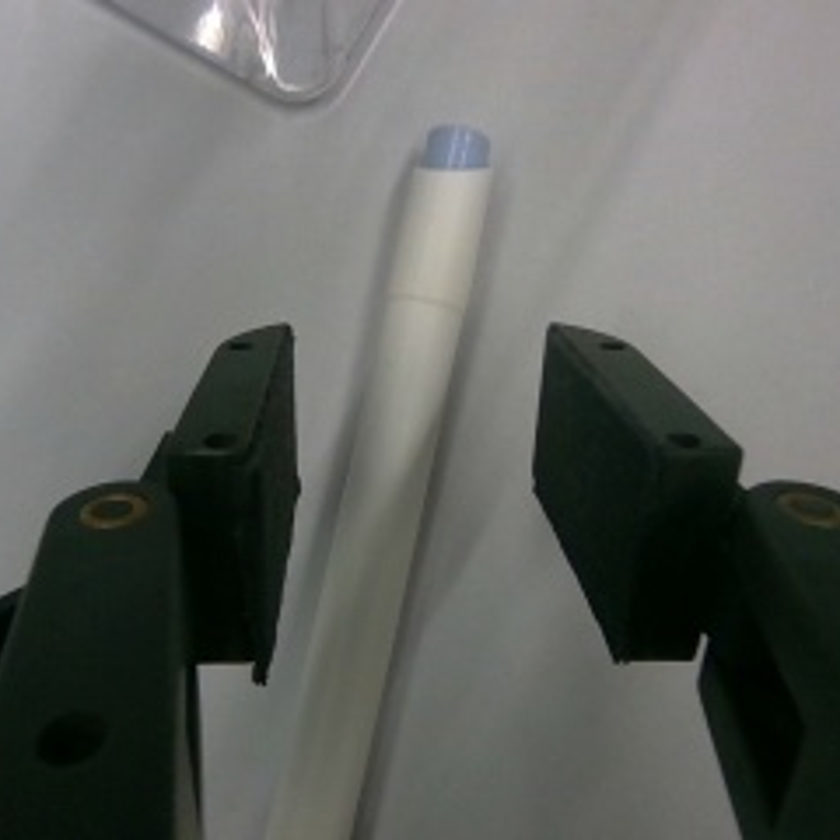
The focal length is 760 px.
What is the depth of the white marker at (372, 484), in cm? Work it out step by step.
True size ≈ 1.3 cm
Opposite edges: (345, 478), (424, 496)
Size in pixels = √((424 − 345)² + (496 − 478)²) = 81 px
Depth = focal length × true size ÷ size in pixels = 760 × 1.3 ÷ 81 = 12.2 cm
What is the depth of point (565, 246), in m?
0.129
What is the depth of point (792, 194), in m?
0.130
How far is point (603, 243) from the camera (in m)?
0.129
